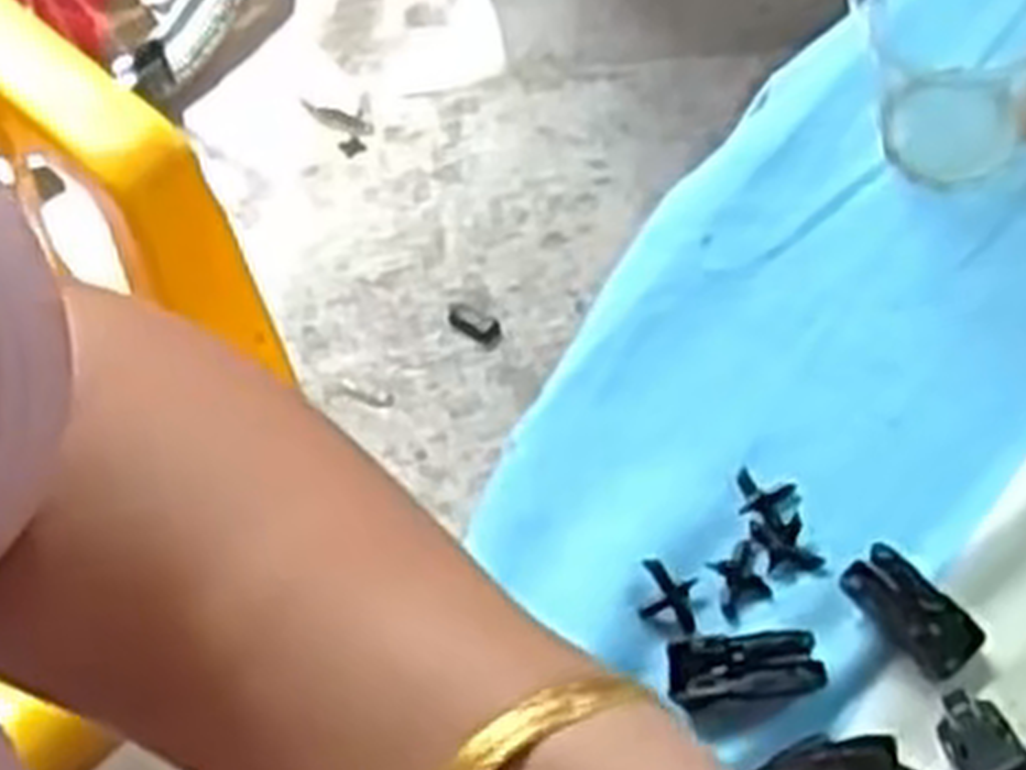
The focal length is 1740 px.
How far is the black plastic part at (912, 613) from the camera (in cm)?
54.6
